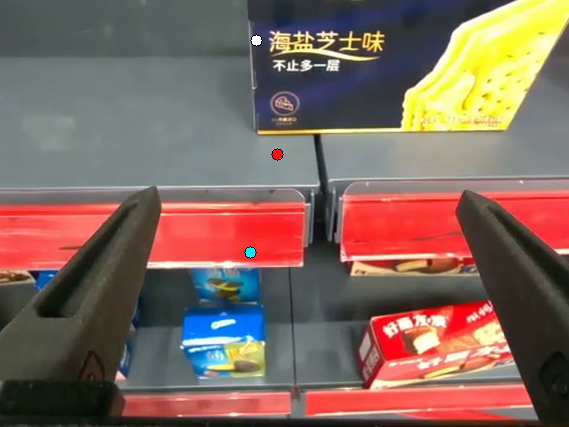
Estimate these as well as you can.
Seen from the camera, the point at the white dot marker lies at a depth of 20.2 centimetres.
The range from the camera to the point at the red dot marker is 23.7 centimetres.
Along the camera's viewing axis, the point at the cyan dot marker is 23.2 centimetres out.
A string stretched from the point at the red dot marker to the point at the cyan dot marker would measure 6.1 centimetres.
